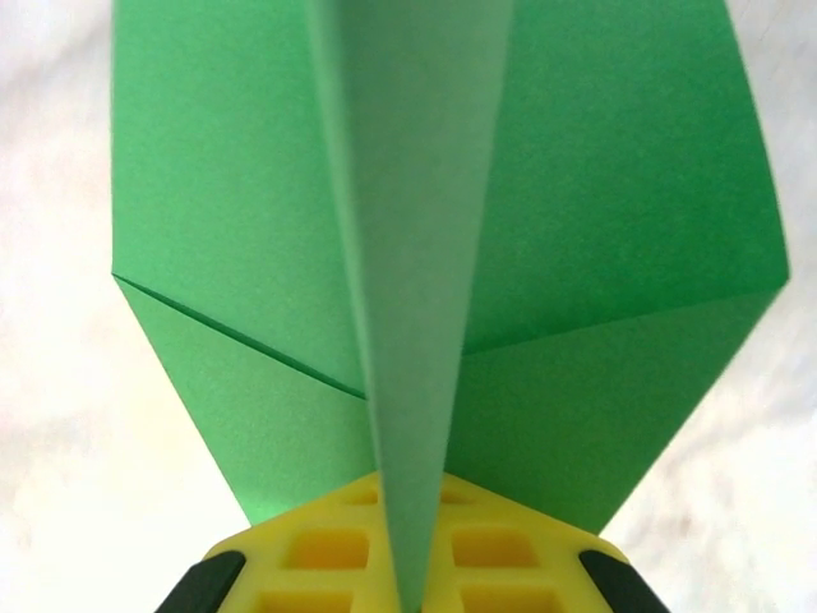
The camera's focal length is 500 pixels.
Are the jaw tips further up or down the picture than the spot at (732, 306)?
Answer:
down
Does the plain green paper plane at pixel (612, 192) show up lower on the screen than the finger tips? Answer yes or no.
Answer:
no
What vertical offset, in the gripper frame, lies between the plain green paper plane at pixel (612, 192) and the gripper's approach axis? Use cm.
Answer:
up: 5.5
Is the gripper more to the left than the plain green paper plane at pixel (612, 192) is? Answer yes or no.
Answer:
yes
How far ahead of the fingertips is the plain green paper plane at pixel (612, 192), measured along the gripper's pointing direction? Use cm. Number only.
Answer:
0.7
